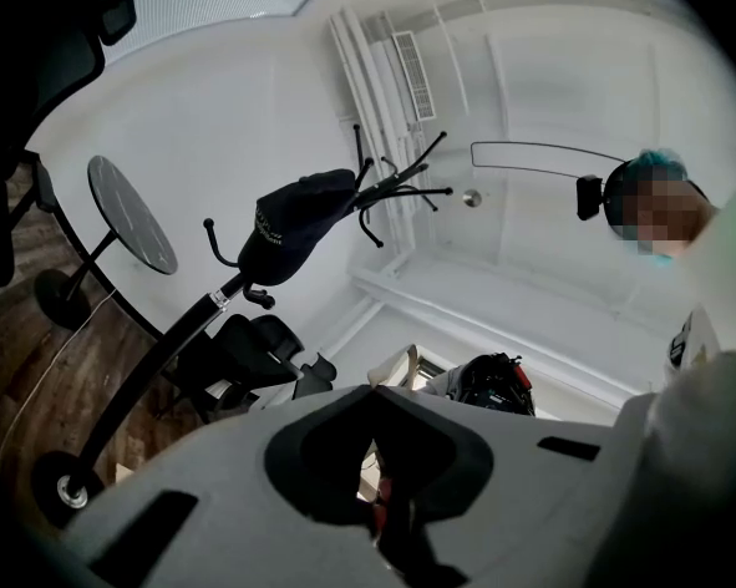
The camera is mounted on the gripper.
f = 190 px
Determine whether the surface at <471, 221> is positioned at a distance of less than 4ft from the camera. Reply YES or NO. NO
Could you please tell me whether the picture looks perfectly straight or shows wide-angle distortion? Strong wide-angle distortion
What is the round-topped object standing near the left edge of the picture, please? A small round table
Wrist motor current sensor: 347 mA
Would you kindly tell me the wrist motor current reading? The wrist motor current reading is 347 mA.
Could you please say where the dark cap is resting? The dark cap is hanging on the black coat stand.
Give the depth of the rack @ <222, 307> relative to the camera. 1.0ft
how far away is the surface at <250, 370> from the camera in this shot 2.9ft
